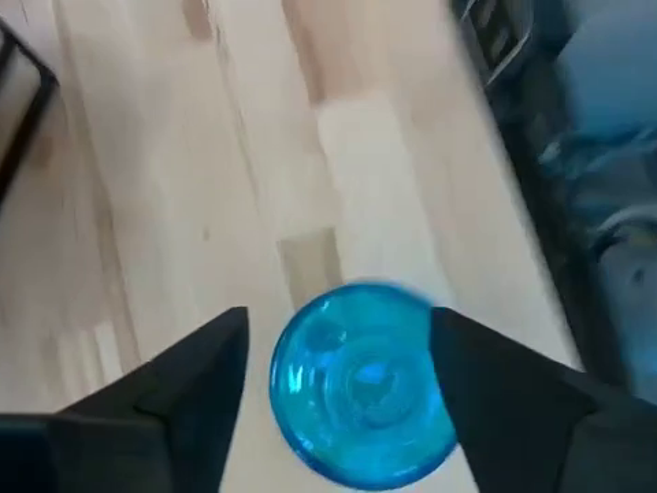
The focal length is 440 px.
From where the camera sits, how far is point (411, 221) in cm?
24.3

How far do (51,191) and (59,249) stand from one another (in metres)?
0.034

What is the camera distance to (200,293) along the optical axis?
230mm

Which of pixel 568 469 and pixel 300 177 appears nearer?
pixel 568 469

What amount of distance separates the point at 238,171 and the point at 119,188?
0.217 ft

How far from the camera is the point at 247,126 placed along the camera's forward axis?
24.7 centimetres

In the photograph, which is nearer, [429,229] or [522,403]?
[522,403]

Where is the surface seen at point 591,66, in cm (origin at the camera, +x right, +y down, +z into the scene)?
(12.4, -8.5, 21.5)

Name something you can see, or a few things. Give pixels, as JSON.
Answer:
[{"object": "blue vase", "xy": [364, 386]}]

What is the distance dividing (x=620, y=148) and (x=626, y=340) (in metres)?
0.098

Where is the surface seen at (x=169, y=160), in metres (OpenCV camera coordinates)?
(-0.089, -0.047, 0.241)

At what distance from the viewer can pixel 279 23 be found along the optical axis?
25.9 centimetres

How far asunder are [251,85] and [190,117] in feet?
0.127

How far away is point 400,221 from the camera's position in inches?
9.54

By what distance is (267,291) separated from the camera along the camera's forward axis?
232 mm

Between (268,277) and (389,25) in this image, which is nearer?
(268,277)

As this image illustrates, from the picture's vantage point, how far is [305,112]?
25.0 cm

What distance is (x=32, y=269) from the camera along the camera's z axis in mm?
227
